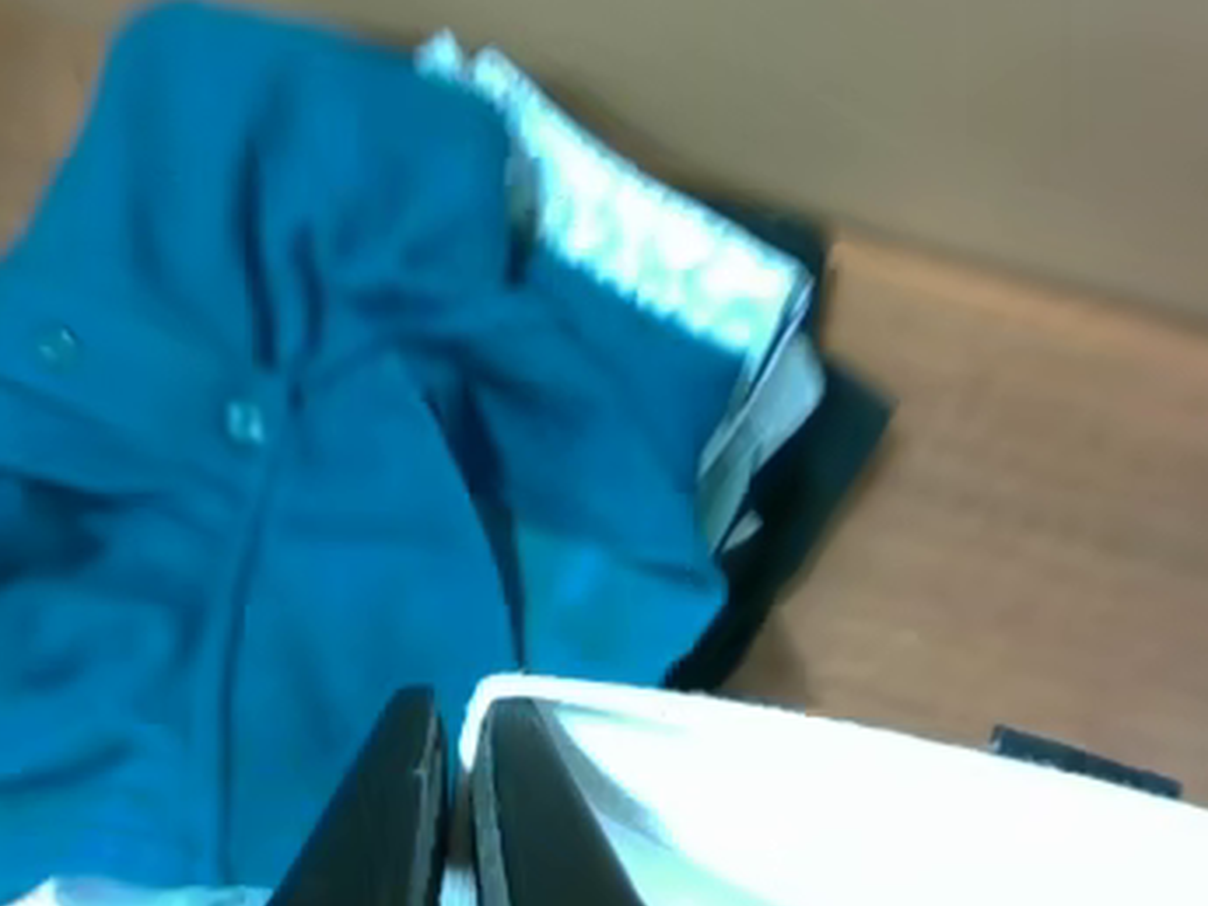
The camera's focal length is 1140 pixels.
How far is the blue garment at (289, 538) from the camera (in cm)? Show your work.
True size: about 22.0 cm
Endpoints: (92, 871), (506, 173)
Size in pixels = sqrt((506 - 92)^2 + (871 - 173)^2) = 812 px
Distance from the camera = focal length * true size / size in pixels = 1140 * 22.0 / 812 = 30.9 cm
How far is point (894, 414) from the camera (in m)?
0.41
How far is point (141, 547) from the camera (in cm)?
31.0
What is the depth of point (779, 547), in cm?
38.2
